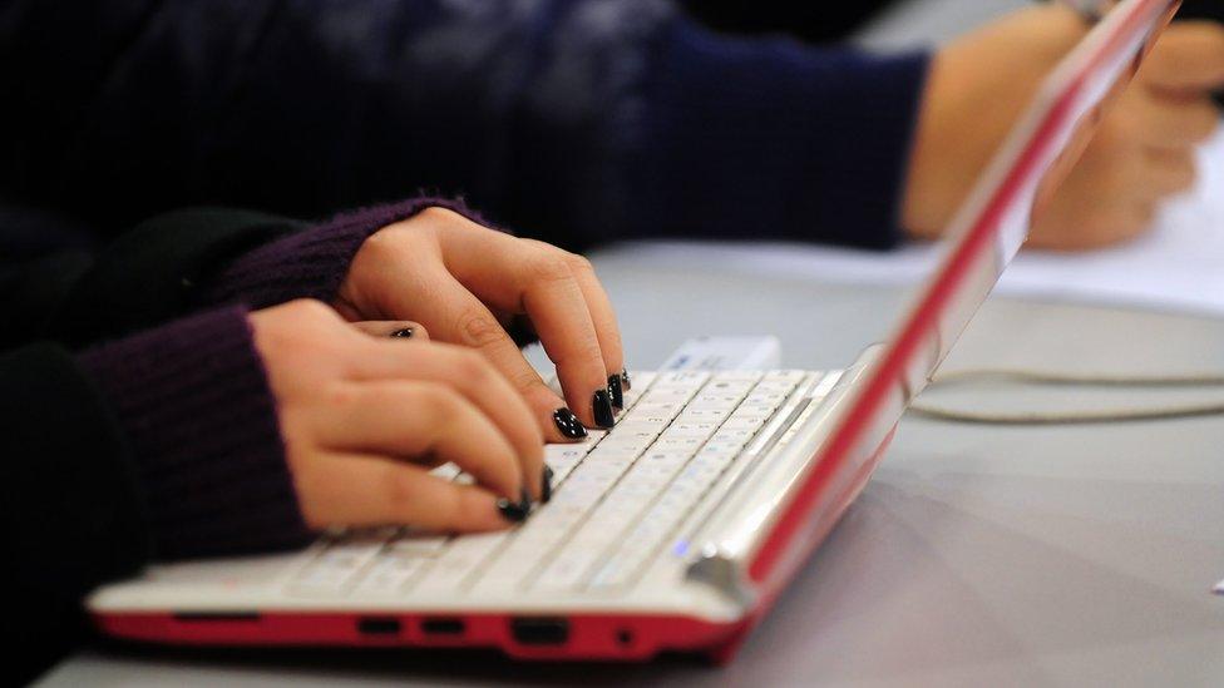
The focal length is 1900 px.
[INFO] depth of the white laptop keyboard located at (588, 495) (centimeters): 51.6
